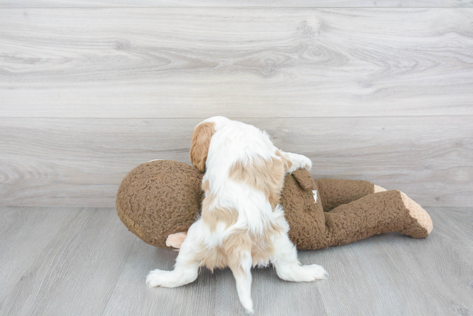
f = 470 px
Operator: What is the maximum extent of the brown teddy bear? A rough figure will do.
Robot: 490mm.
